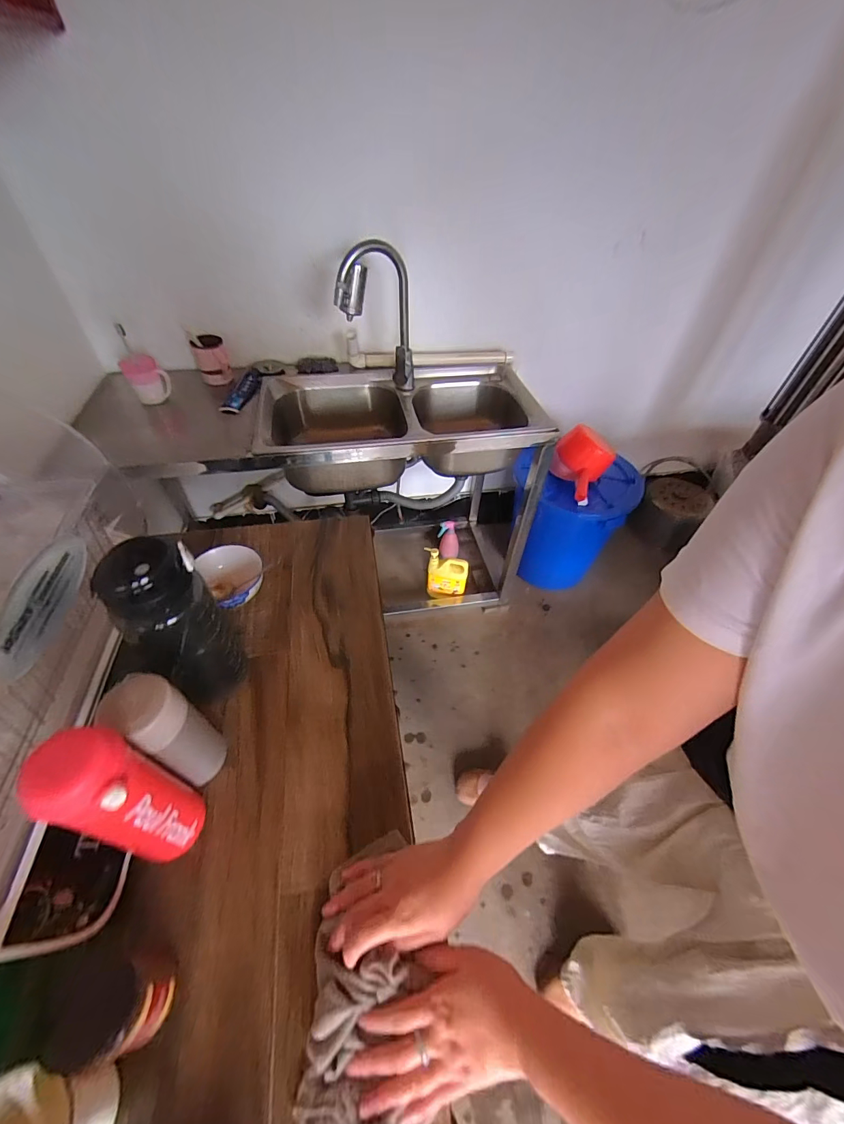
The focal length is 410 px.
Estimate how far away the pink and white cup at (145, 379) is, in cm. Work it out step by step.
Edges: (130, 352), (163, 404)
Real size ≈ 15.6 cm
Size in pixels = √((163 − 130)² + (404 − 352)²) = 62 px
Distance from the camera = focal length × real size / size in pixels = 410 × 15.6 / 62 = 103.2 cm
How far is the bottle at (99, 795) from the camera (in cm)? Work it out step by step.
Edges: (24, 761), (204, 824)
Real size ≈ 18.0 cm
Size in pixels = √((204 − 24)² + (824 − 761)²) = 191 px
Distance from the camera = focal length × real size / size in pixels = 410 × 18.0 / 191 = 38.6 cm
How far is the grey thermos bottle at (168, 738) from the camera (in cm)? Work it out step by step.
Edges: (107, 692), (223, 766)
Real size ≈ 15.4 cm
Size in pixels = √((223 − 107)² + (766 − 692)²) = 138 px
Distance from the camera = focal length × real size / size in pixels = 410 × 15.4 / 138 = 45.8 cm
